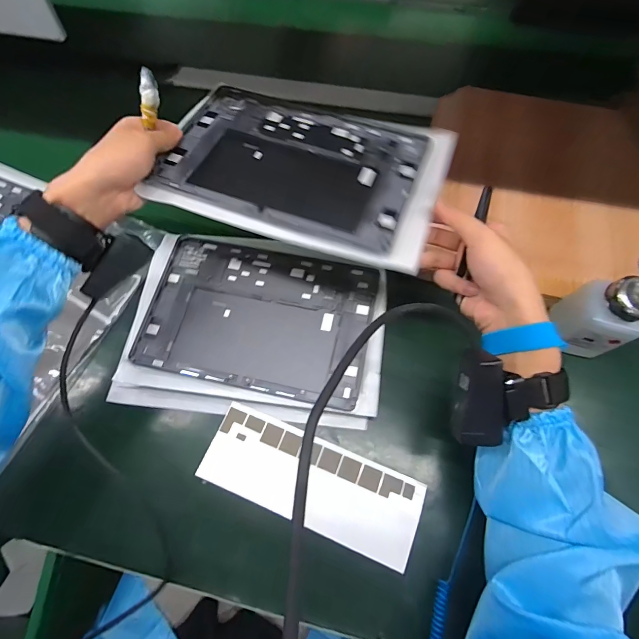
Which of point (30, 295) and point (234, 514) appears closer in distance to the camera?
point (30, 295)

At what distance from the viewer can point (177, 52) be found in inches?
42.46

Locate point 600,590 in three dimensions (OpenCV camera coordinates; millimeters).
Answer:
(189, 183, 243)

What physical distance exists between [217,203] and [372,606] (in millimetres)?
398

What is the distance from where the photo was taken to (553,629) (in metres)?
0.238

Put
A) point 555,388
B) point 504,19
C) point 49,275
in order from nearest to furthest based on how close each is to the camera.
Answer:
point 555,388, point 49,275, point 504,19

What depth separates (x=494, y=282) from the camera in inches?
11.34

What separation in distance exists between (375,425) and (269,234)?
0.752ft

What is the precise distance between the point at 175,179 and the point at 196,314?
0.148 metres

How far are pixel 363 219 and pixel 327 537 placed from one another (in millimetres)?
308

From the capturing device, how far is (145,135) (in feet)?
1.097

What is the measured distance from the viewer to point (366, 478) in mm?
364

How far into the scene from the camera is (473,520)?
0.319 m

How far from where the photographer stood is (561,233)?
1.465 ft

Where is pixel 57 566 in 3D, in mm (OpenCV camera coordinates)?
(-340, 321, 468)

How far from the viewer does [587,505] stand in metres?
0.244

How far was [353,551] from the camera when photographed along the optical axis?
0.344m

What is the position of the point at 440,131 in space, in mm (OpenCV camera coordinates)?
(135, -210, 403)

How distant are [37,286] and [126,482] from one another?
0.224 m

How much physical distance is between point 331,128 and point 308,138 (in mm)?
31

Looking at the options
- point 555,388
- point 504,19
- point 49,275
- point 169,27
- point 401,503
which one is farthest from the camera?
point 169,27

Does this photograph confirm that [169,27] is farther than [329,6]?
Yes

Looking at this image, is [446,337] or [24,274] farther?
[446,337]
